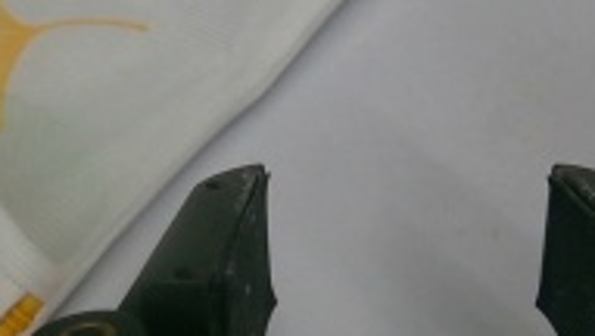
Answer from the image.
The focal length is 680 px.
nearer to lens (pixel (471, 234) / pixel (119, 150)) = pixel (471, 234)
estimated 3D distance, pixel (123, 66) to pixel (509, 138) (centimeters) = 10.2
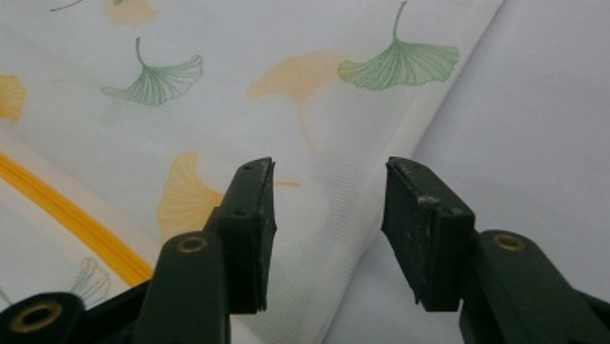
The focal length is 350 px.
nearer to lens (pixel (157, 131) / pixel (237, 184)) = pixel (237, 184)
estimated 3D distance, pixel (329, 291) to pixel (266, 138) (centimeters) = 7.6
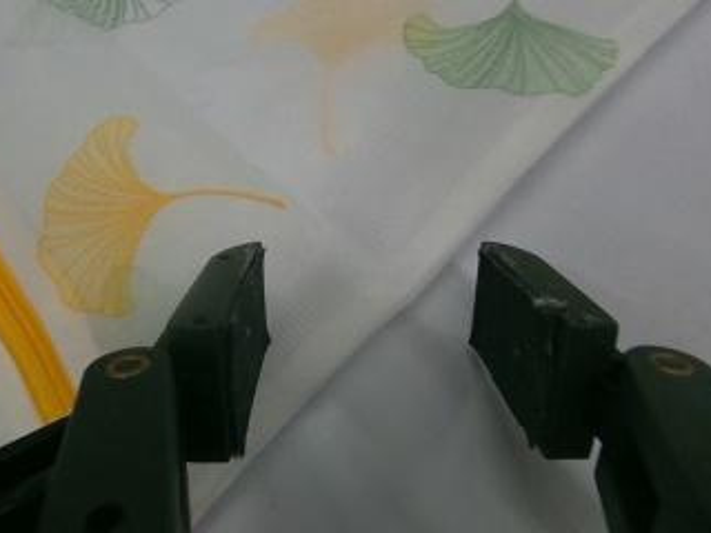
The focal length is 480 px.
nearer to lens (pixel (521, 52) / pixel (112, 391)) = pixel (112, 391)
estimated 3D distance, pixel (221, 25) to pixel (112, 391) (centimeters) = 12.6
